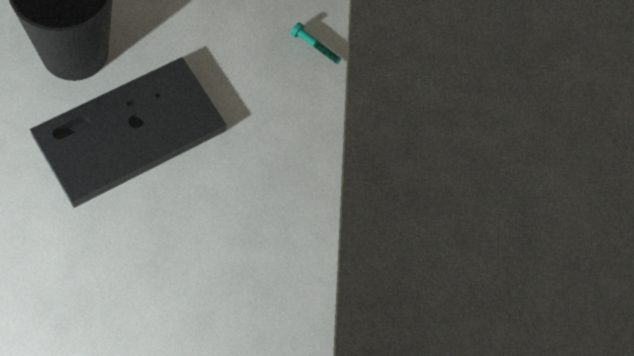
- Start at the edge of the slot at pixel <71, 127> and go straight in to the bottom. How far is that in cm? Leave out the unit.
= 1.1
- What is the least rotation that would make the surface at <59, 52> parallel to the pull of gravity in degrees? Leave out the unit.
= 7
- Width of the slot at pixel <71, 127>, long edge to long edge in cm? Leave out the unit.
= 1.2
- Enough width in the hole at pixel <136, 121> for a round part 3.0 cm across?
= Nope
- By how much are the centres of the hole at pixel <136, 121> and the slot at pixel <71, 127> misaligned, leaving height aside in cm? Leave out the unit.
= 5.8
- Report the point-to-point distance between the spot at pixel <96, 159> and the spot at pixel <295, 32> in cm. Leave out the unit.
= 23.1
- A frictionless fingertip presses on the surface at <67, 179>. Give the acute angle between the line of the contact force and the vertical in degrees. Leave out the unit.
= 0
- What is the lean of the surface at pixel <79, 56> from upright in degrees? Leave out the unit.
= 7
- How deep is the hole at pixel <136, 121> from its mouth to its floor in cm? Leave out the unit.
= 1.2
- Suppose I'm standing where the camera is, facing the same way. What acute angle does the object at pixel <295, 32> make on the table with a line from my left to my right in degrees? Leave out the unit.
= 39
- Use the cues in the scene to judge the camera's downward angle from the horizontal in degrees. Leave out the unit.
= 65
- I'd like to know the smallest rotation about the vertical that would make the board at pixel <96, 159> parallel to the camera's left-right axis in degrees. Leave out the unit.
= 32
